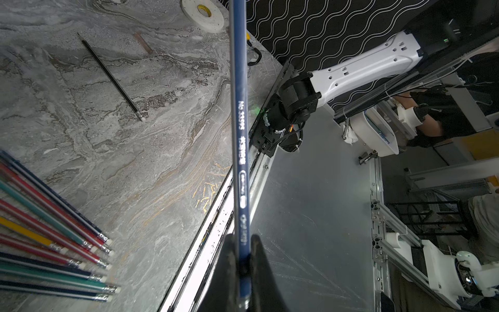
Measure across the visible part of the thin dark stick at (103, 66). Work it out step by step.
True span ~ 18.5 cm
Edge pixels: (78, 33), (144, 121)
Span in the image = sqrt((144 - 78)**2 + (121 - 33)**2) = 110 px
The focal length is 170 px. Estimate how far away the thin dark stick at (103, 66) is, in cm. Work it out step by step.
Distance from the camera = focal length * true span / span in the image = 170 * 18.5 / 110 = 28.6 cm
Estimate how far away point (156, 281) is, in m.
0.252
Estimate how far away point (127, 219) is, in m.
0.259
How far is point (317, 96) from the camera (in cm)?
35.3
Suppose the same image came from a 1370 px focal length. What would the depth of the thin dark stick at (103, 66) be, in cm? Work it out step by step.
Distance from the camera = focal length * true span / span in the image = 1370 * 18.5 / 110 = 230.4 cm
